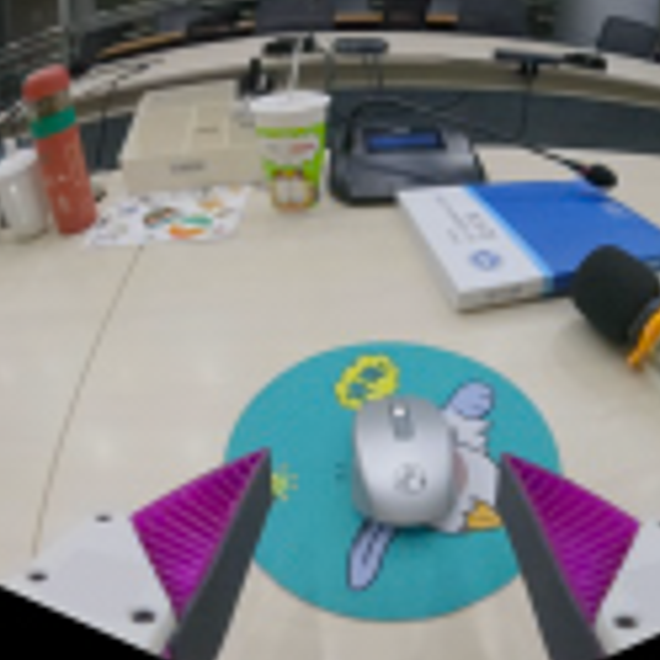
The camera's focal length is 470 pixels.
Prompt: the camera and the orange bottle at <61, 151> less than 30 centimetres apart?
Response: Nope.

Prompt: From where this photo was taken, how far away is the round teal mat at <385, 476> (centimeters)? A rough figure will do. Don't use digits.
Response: Twenty-five centimetres.

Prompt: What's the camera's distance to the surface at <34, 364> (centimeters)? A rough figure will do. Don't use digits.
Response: Thirty-seven centimetres.

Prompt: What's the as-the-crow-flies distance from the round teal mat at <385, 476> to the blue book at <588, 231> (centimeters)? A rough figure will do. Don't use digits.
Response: Thirty-seven centimetres.

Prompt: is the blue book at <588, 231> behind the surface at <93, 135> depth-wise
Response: Nope.

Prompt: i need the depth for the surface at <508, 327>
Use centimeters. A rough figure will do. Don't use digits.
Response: Thirty-eight centimetres.

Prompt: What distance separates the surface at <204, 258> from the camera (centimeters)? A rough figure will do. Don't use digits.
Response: Forty-nine centimetres.

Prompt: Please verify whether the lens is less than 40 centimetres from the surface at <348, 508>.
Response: Yep.

